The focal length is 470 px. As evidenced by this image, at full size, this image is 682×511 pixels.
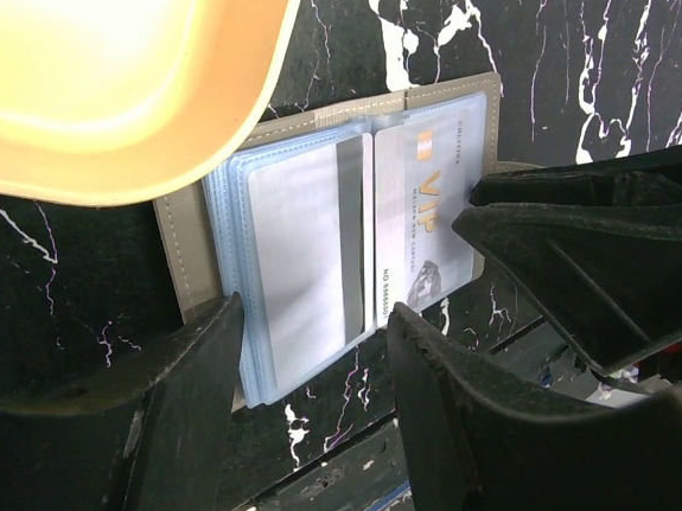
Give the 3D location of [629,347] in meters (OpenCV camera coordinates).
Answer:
(0.102, 0.033, 0.169)

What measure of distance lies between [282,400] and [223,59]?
5.66 inches

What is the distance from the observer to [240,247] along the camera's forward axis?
14.6 centimetres

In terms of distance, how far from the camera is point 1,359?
0.421 feet

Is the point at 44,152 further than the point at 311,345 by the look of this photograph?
No

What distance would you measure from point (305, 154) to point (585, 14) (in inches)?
6.97

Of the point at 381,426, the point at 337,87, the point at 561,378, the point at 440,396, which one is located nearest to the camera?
the point at 440,396

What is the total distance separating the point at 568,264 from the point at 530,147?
0.094 m

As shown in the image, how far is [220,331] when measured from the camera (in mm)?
117

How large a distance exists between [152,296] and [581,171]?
0.168 m

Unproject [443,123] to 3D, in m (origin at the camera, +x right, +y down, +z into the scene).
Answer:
(0.040, -0.052, 0.186)

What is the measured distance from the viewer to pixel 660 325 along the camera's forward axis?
160 millimetres

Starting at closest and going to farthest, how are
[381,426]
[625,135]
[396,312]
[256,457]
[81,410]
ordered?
[81,410]
[396,312]
[256,457]
[381,426]
[625,135]

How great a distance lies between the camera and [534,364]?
13.65 inches

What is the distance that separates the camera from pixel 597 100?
0.867ft

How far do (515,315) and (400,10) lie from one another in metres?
0.204

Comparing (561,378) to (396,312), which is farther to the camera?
(561,378)

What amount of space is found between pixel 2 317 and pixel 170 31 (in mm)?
91

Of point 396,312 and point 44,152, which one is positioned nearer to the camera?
point 44,152

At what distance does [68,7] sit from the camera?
10.5cm

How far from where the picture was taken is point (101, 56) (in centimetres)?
11.2

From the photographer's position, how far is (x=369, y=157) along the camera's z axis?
0.545ft

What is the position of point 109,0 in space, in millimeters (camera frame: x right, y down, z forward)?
(-56, -62, 109)
